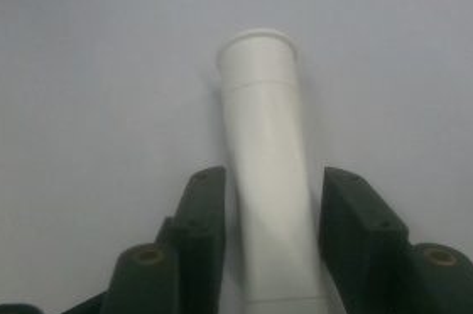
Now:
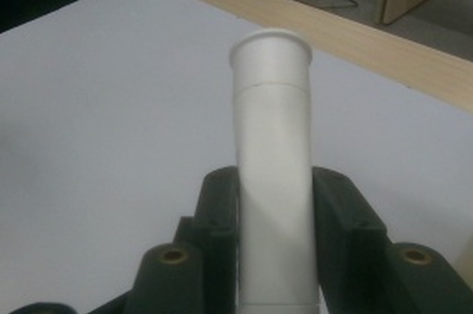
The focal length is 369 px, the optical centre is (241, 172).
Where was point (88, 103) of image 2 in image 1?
out of view
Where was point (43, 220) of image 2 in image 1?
[54, 73]
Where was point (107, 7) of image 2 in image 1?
out of view
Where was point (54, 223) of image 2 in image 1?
[74, 83]
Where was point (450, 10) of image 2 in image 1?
out of view
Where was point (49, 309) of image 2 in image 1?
on the gripper
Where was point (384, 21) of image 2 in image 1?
out of view
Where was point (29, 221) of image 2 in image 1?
[31, 71]
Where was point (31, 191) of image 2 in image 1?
[37, 17]
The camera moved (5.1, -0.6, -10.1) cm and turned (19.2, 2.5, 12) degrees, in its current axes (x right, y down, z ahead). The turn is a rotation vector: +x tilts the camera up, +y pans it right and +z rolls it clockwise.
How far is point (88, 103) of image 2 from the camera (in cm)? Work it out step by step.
Same point in image 1: out of view, so can't triangulate
Depth ≈ 31.8 cm
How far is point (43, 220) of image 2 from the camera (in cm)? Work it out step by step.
Same point in image 1: (54, 73)
Lens distortion: small
With the camera's turn undone = (54, 73) rotated by (-19.2, -2.5, -12) degrees = (33, 240)
Parallax in y = 240 - 220 = 20 px
Pixels from centre = 240 - 172 = 68 px
Depth = (focal length × move down - pixels from centre × move ahead) / parallax = (369 × (-0.6) - 68 × (-10.1)) / 20 = (-221.4 - (-686.8)) / 20 = 465.4 / 20 = 23.3 cm
